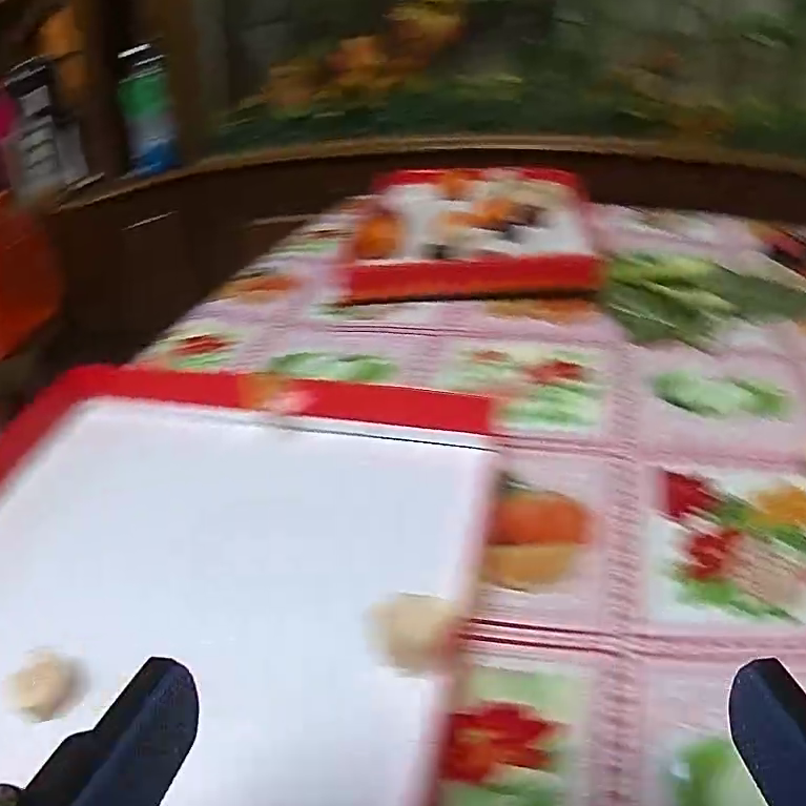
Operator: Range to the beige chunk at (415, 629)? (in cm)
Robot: roughly 21.5 cm
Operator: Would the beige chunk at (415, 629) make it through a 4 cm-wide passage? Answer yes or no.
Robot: yes
